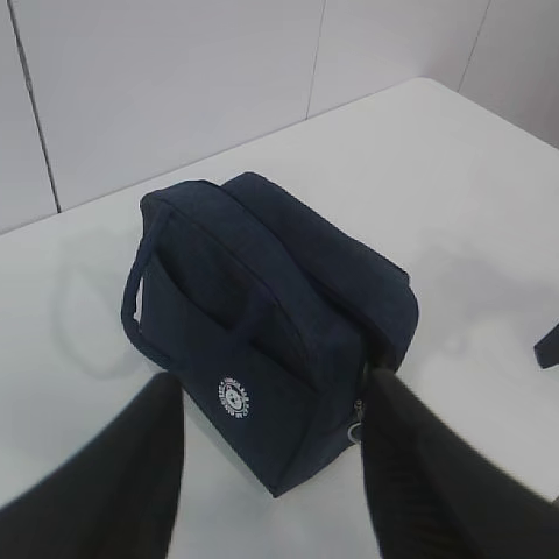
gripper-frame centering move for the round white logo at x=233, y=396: left 1.1 inches, down 7.2 inches
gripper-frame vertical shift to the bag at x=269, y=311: down 3.8 inches
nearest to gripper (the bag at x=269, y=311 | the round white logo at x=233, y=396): the bag
